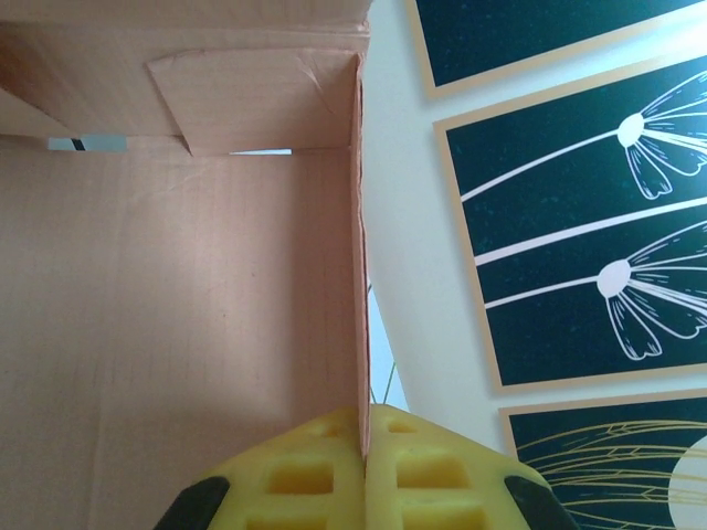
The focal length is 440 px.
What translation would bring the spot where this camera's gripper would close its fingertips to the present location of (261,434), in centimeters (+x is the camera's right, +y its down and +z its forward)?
(-2.7, 1.1, 2.6)

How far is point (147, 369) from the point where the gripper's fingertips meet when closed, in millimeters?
69

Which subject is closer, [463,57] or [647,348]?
[463,57]

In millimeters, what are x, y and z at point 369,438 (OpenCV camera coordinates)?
(3, 29, 73)

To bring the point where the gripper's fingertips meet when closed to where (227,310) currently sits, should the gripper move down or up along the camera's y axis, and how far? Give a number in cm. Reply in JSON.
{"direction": "up", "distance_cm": 2.2}

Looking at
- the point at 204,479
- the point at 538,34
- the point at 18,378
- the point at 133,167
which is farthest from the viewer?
the point at 538,34

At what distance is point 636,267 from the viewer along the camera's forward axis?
44.7cm

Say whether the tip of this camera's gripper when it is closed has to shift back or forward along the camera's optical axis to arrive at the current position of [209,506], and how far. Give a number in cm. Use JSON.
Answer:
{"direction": "back", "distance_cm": 3.6}

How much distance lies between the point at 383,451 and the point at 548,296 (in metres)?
0.457

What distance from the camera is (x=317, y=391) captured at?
0.393 feet

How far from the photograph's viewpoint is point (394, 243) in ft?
1.618

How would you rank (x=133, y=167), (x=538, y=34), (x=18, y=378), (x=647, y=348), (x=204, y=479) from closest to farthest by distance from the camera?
1. (x=204, y=479)
2. (x=18, y=378)
3. (x=133, y=167)
4. (x=538, y=34)
5. (x=647, y=348)

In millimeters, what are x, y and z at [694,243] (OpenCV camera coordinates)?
(338, -26, 427)

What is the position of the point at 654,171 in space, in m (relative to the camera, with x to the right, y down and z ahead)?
(0.289, -0.094, 0.414)

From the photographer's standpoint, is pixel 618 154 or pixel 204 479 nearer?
pixel 204 479

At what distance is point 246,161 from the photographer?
14.5 centimetres

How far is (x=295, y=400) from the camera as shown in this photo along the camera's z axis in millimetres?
120

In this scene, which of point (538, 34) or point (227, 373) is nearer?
point (227, 373)

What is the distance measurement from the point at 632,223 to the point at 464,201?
167 millimetres

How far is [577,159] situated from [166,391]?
1.416ft

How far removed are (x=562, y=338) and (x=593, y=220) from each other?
13.7 centimetres

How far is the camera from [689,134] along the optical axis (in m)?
0.397

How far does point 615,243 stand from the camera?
0.444 meters

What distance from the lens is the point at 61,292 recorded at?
0.130 m

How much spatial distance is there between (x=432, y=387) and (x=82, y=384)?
1.551 feet

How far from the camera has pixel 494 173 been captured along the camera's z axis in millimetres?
447

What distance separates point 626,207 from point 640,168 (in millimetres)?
38
